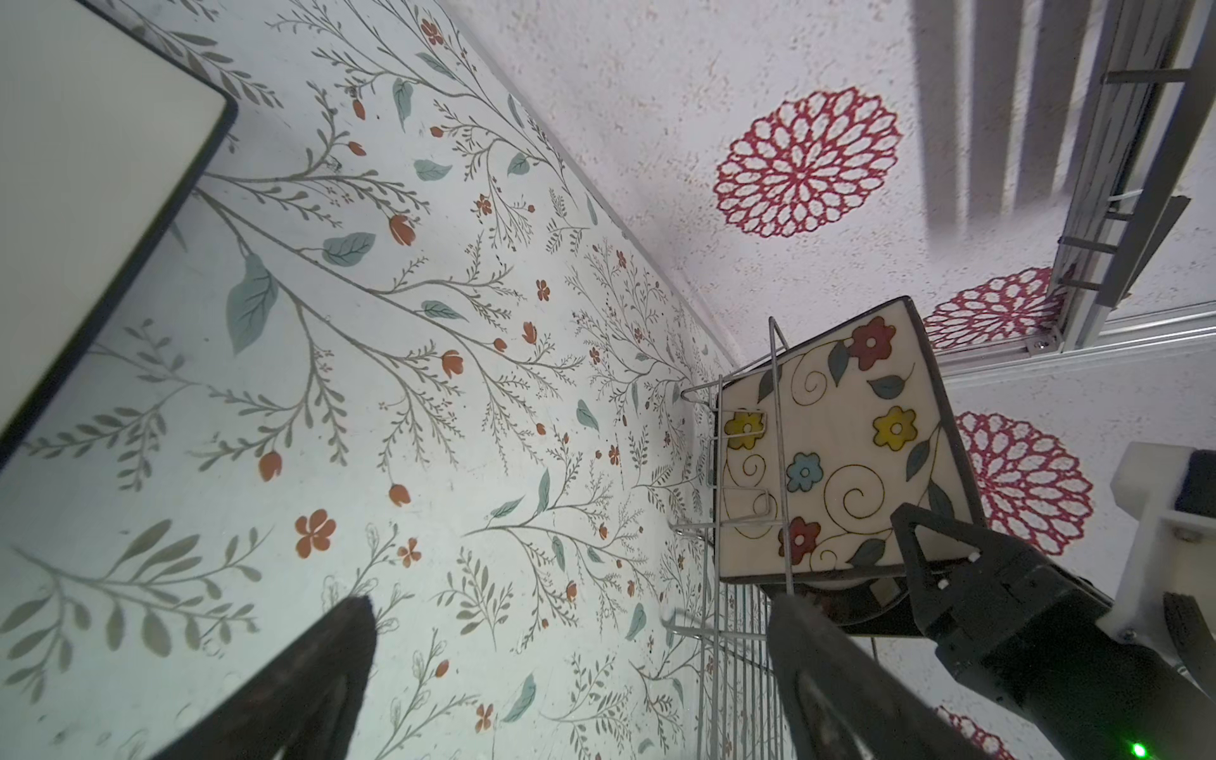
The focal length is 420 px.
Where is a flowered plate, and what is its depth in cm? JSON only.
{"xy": [876, 455], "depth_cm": 33.3}
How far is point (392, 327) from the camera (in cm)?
22.3
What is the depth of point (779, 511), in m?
0.378
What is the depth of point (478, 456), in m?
0.250
